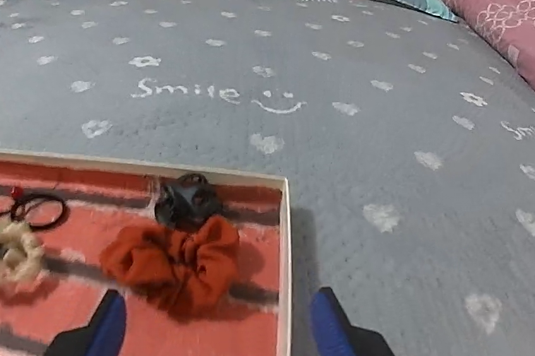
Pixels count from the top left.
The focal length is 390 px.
Given a 20 centimeters finger opening, is the orange scrunchie @ x=182, y=272 too wide? True or false?
false
left or right: which way does the orange scrunchie @ x=182, y=272 go to reach the cream scrunchie @ x=24, y=252?
left
